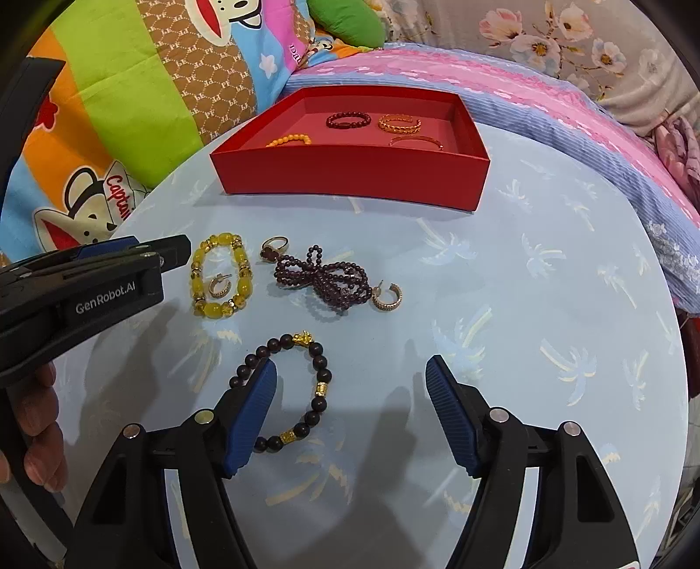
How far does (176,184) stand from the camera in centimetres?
27.8

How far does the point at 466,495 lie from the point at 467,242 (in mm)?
167

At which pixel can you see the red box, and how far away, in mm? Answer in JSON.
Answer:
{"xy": [350, 175], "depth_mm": 202}

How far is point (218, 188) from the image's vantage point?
0.26 metres

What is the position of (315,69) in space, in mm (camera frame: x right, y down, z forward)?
(-84, -529, 473)

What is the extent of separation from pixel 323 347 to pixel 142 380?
0.438 ft

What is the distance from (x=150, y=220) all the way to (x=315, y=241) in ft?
0.70

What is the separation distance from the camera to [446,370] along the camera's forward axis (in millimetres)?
99

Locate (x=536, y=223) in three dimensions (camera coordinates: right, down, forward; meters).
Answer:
(0.165, -0.063, 0.195)

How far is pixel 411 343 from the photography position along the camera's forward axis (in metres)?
0.15

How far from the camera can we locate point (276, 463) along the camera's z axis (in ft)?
0.38

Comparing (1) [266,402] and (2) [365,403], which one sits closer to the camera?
(1) [266,402]

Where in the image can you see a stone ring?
(273, 247)

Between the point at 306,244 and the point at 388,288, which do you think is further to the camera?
the point at 306,244

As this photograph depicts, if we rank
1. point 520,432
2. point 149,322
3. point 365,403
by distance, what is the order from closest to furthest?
point 520,432 < point 365,403 < point 149,322

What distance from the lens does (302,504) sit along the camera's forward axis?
10.2cm

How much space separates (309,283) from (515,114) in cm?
45.4

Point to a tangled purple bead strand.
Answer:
(323, 280)

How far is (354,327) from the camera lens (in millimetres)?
156

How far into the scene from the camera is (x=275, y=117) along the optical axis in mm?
291
